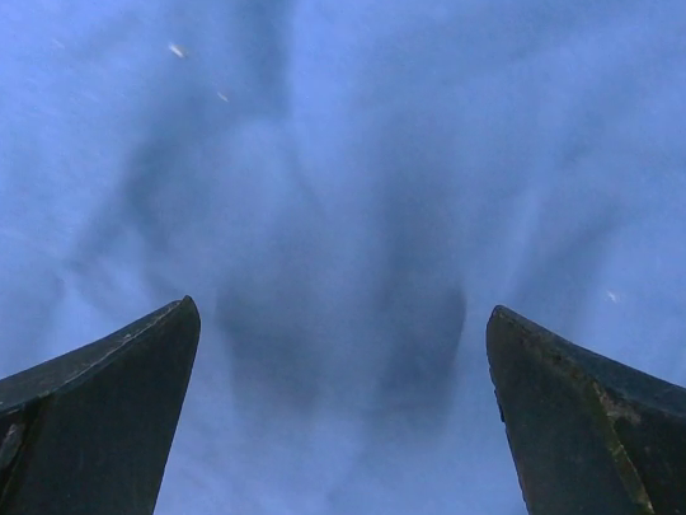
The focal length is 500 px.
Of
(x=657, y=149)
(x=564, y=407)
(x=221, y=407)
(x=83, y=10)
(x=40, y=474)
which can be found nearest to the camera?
(x=40, y=474)

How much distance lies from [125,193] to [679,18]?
165mm

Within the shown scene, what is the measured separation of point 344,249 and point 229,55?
0.07 meters

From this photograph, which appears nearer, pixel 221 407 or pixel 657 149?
pixel 657 149

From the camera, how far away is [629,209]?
0.522 ft

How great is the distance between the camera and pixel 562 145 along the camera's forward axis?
0.15 m

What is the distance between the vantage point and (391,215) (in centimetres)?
15.4

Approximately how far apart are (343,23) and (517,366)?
3.86 inches

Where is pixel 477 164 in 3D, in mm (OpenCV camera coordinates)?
(40, -28, 149)

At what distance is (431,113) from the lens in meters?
0.14

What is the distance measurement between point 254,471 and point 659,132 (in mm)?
185

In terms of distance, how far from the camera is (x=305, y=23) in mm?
129

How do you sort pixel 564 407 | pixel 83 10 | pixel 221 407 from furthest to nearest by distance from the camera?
pixel 221 407 → pixel 83 10 → pixel 564 407

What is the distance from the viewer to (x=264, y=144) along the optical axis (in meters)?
0.14

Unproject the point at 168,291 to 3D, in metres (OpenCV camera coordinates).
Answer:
(-0.056, 0.011, 0.161)

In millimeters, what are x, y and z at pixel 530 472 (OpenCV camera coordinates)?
(42, 49, 112)

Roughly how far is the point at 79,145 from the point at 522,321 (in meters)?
0.13

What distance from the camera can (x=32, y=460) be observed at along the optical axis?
0.07 metres

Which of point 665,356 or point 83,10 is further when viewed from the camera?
point 665,356

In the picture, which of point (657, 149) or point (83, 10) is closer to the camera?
point (83, 10)

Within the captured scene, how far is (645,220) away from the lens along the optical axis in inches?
6.36

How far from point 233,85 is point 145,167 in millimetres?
35

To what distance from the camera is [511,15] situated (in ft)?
0.43
